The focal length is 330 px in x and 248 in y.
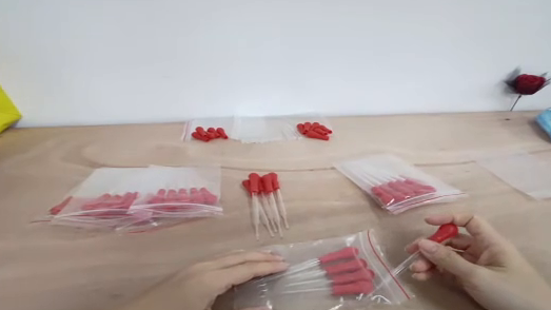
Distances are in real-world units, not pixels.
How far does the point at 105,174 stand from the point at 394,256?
38.5 centimetres

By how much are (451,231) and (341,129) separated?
1.121 feet

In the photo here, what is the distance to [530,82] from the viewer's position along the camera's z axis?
2.013 ft

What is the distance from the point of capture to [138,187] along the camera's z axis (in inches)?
16.74

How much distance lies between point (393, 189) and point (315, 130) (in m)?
0.223

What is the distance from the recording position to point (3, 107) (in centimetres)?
63.9

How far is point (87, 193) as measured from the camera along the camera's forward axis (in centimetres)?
41.8

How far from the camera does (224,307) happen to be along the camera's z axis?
283mm

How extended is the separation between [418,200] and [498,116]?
0.446 m

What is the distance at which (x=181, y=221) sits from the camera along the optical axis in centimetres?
38.3

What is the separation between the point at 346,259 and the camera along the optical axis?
1.029ft

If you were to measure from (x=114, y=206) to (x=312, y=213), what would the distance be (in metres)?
0.224

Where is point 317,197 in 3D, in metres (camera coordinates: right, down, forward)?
(0.053, 0.071, 0.417)

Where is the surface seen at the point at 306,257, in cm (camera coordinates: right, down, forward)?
(3.1, 13.3, 33.0)

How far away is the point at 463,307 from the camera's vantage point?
0.895 ft

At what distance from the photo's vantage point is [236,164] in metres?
0.502

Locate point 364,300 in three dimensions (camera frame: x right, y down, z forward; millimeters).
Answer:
(73, 158, 273)
